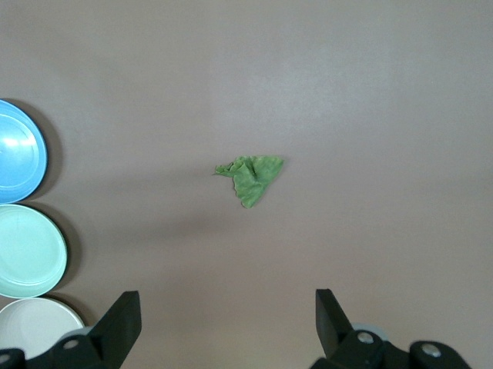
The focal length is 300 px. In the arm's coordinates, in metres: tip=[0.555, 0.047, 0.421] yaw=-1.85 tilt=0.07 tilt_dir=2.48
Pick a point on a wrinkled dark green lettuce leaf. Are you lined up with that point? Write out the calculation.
Wrinkled dark green lettuce leaf: at (252, 173)
Spot straight below the gripper: (245, 179)
Gap right in the picture ≈ 0.012 m
Gap up in the picture ≈ 0.011 m
Picture right, in the arm's axes = (cos(yaw), sin(yaw)) = (cos(-1.85), sin(-1.85)) = (-0.276, -0.961)
Picture up, in the arm's axes = (-sin(yaw), cos(yaw)) = (0.961, -0.276)
Move = gap right * picture right + gap up * picture up = 0.012 * (-0.276, -0.961) + 0.011 * (0.961, -0.276) = (0.007, -0.015) m
Goal = tip + move = (0.555, 0.047) + (0.007, -0.015) = (0.562, 0.032) m
Length of the move = sqrt(0.007^2 + (-0.015)^2) = 0.017 m
Lined up (within 0.02 m)? 0.017 < 0.02, so yes
